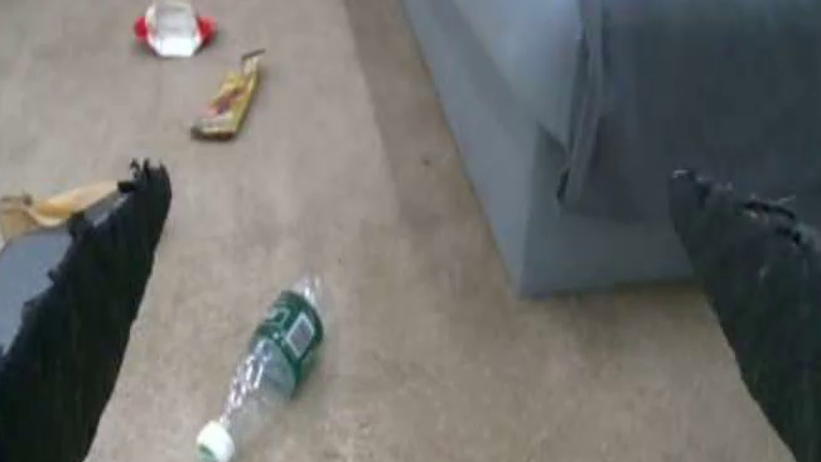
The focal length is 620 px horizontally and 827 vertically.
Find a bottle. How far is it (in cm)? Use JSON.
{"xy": [266, 373], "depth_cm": 60.5}
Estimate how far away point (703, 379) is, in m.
0.653
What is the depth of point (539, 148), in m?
0.630
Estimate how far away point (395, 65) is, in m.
1.153
